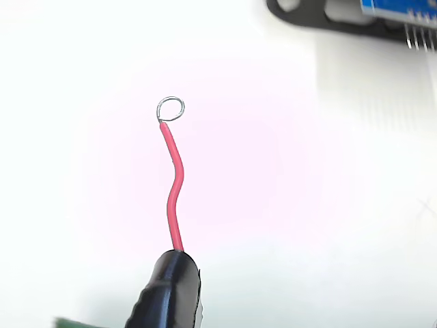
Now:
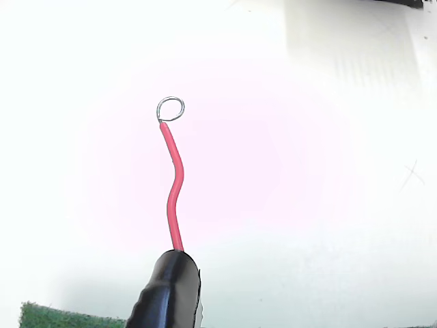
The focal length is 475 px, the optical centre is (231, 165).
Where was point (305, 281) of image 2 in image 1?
[325, 308]
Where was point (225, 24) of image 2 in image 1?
[259, 62]
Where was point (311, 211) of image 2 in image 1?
[333, 245]
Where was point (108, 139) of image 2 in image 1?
[146, 168]
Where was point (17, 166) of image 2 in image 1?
[54, 187]
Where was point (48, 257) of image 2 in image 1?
[83, 276]
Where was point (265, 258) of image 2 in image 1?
[290, 287]
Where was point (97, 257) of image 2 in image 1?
[132, 280]
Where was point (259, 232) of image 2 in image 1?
[285, 263]
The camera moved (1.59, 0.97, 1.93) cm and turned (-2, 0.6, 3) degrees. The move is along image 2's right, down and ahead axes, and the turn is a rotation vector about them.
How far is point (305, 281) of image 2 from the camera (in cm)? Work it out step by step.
In image 1: (325, 308)
Lens distortion: too large to triangulate
Depth ≈ 23.3 cm
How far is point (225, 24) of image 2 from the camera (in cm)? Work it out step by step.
In image 1: (259, 62)
Lens distortion: too large to triangulate
Depth ≈ 30.3 cm
